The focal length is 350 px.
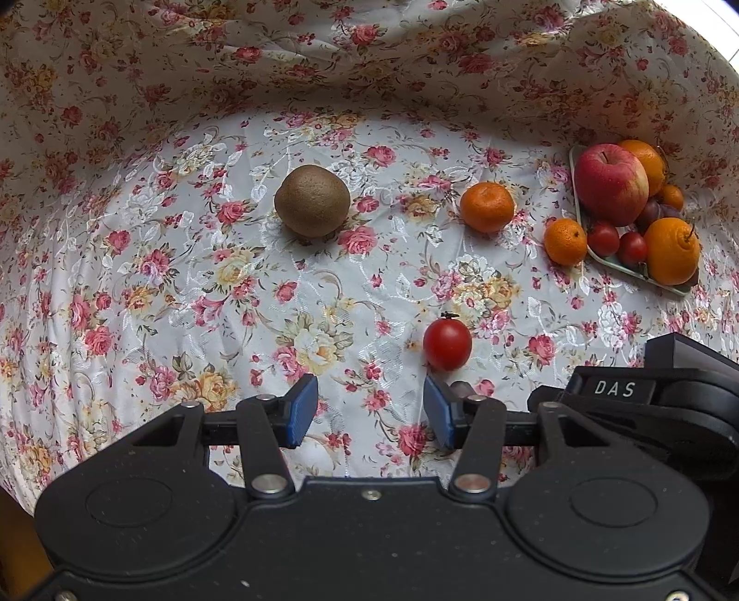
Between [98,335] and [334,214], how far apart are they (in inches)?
8.61

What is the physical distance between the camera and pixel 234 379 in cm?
22.1

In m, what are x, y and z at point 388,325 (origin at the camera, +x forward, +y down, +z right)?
(0.241, 0.017, 0.011)

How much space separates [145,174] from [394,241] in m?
0.249

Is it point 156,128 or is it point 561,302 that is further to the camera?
point 156,128

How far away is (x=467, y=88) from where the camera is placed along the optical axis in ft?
0.919

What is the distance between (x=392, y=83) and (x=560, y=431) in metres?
0.333

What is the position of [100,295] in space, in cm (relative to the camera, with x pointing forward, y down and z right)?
(22.7, -0.5, -23.2)

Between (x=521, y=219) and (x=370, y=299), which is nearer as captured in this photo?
(x=370, y=299)

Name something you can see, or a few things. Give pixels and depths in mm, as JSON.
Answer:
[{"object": "floral cloth", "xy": [184, 277], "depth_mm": 239}, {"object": "kiwi", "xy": [311, 200], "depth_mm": 223}]

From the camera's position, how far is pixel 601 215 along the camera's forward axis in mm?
258

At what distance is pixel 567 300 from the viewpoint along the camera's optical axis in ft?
0.849

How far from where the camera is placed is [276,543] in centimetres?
4.5

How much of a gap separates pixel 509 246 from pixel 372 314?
0.421 ft

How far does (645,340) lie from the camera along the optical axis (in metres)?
0.255

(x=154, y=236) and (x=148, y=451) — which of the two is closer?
(x=148, y=451)

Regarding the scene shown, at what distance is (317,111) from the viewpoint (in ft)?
0.978

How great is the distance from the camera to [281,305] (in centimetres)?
23.9
